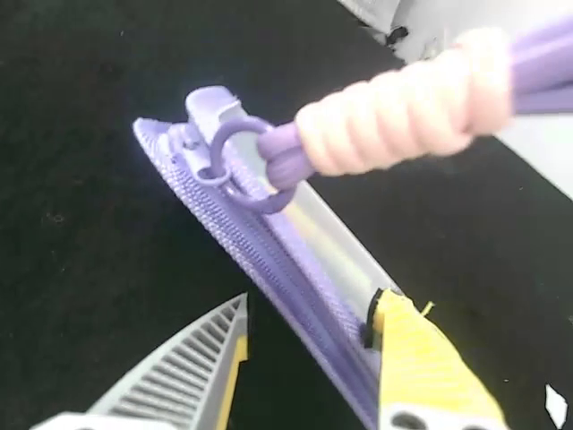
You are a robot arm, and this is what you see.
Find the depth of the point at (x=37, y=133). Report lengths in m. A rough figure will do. Around 0.19m.
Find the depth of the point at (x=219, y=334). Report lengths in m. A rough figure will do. Around 0.10m.
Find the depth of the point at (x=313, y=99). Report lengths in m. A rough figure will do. Around 0.30m.
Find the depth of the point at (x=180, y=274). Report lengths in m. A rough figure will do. Around 0.20m.
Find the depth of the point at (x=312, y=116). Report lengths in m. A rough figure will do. Around 0.09m.
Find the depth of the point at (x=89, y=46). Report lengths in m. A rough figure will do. Around 0.22m.
